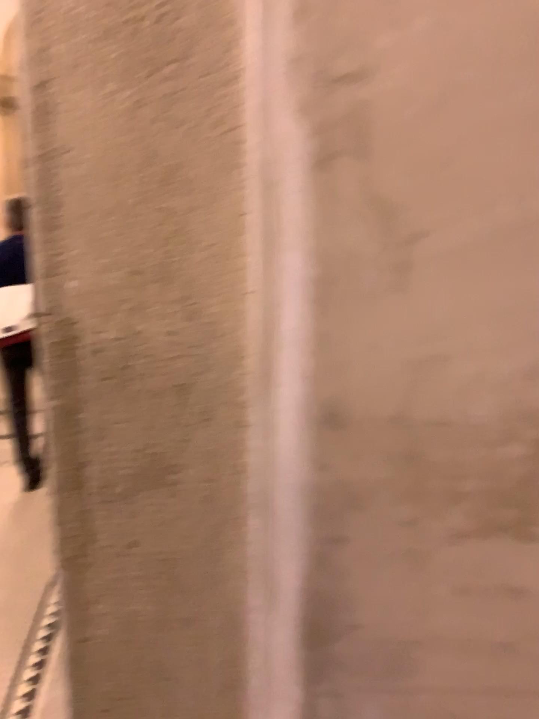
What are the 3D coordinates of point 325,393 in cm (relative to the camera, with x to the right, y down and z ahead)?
(4, 2, 40)

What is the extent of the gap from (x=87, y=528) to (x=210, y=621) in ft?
0.45

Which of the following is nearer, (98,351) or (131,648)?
(98,351)

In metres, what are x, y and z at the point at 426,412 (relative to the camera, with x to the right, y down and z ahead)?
(0.10, 0.04, 0.39)

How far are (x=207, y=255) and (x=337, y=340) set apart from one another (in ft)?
0.44

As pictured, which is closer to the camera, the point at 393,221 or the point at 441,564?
the point at 393,221

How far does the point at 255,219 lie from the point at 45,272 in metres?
0.17

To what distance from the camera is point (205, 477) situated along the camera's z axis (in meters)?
0.50

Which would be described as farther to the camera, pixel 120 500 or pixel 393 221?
pixel 120 500

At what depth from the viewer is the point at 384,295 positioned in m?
0.38

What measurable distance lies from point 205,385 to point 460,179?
243 mm

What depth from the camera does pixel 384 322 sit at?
1.26 ft

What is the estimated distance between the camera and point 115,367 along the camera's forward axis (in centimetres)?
47

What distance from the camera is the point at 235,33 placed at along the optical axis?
44cm

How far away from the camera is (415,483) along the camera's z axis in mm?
400

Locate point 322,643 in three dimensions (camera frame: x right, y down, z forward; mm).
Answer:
(37, 205, 434)

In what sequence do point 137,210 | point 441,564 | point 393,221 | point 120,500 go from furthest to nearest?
point 120,500, point 137,210, point 441,564, point 393,221

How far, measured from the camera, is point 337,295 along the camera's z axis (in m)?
0.38

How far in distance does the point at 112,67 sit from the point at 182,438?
0.28 m

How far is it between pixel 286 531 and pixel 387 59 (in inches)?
12.2

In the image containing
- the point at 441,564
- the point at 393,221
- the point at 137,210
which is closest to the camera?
the point at 393,221

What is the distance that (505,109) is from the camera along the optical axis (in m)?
0.35

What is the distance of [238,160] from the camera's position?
0.46 metres
